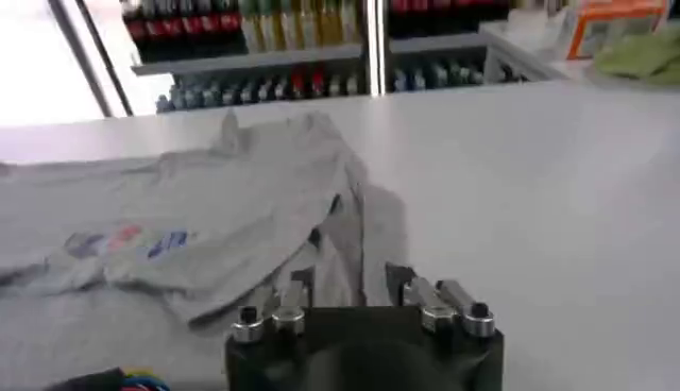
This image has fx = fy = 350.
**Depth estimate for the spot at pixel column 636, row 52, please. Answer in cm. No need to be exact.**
60 cm

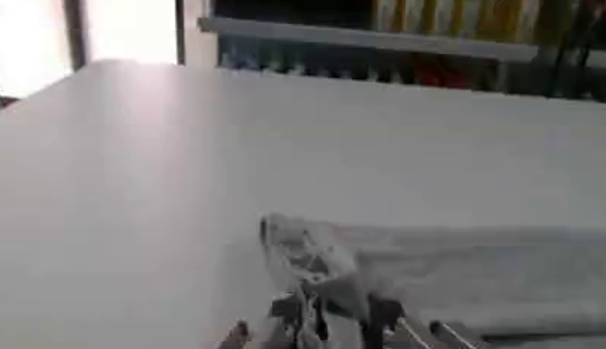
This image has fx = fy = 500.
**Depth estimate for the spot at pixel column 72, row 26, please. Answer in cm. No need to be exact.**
196 cm

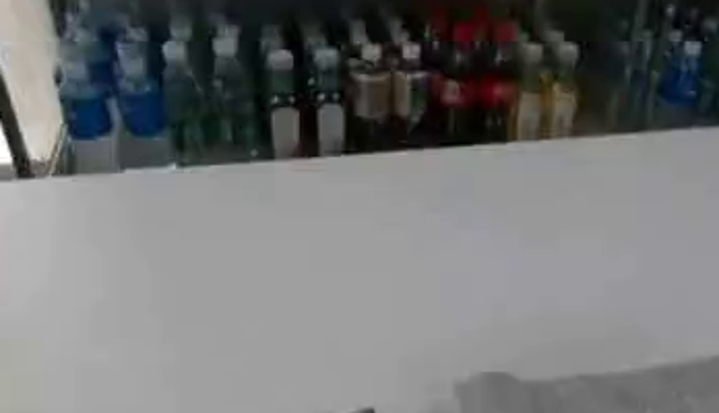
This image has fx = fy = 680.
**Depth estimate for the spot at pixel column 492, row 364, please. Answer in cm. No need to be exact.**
25 cm

